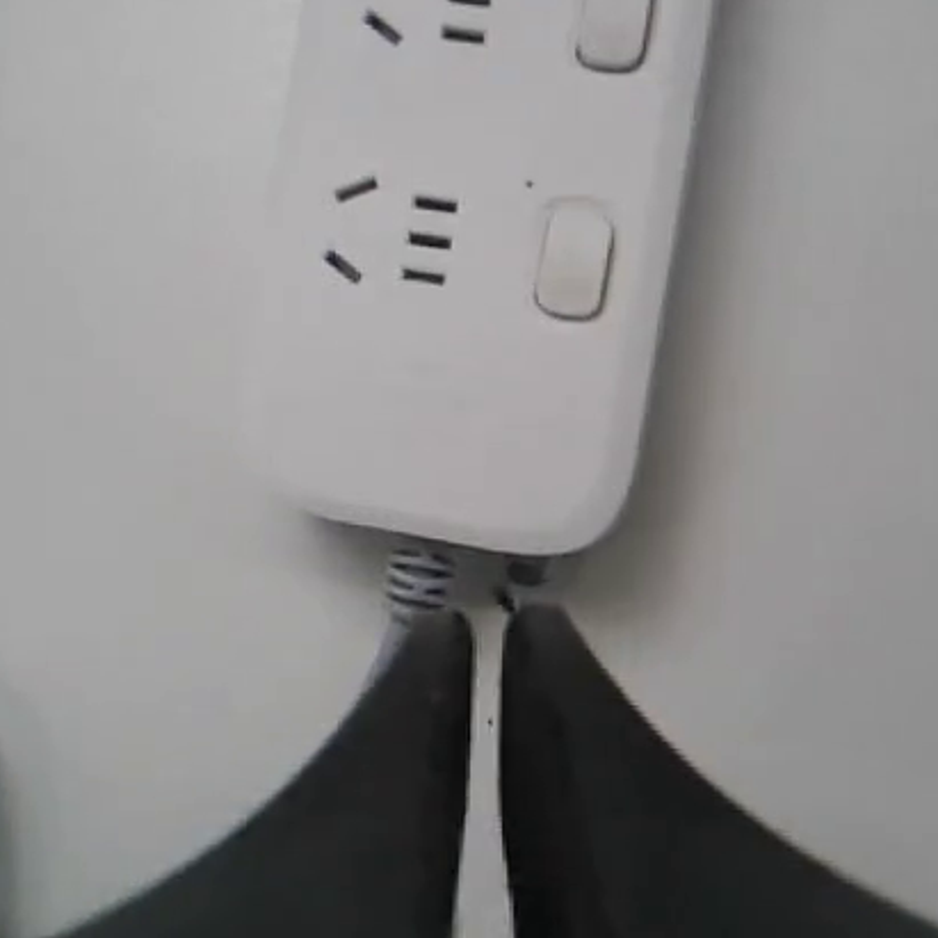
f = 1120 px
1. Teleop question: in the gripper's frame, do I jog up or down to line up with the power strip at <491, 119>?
Up.
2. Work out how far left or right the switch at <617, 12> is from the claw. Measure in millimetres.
Right: 21 millimetres.
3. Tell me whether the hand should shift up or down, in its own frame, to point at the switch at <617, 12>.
Up.
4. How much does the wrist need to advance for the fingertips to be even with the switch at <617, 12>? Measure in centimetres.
10.0 centimetres.
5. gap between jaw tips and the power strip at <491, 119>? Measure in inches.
4.3 inches.
